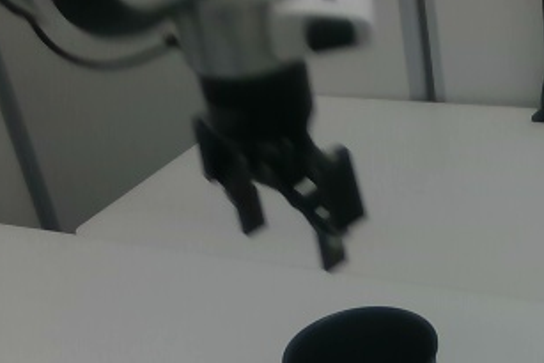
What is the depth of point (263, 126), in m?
0.731
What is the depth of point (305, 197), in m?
0.772
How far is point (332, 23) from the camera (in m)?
0.692
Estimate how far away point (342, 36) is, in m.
0.699
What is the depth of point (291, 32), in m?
0.690
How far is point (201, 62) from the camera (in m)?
0.701
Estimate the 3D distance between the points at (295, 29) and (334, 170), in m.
0.100
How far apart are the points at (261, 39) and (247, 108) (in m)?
0.052
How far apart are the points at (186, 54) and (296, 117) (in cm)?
8.4
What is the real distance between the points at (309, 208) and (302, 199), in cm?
0.8
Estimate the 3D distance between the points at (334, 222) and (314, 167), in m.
0.044
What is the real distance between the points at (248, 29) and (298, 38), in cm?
3.3
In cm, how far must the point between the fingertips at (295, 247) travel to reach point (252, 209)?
4.8
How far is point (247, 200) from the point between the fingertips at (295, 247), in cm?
5.3
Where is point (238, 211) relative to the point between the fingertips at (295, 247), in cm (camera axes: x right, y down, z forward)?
-4.5, -2.8, 0.4
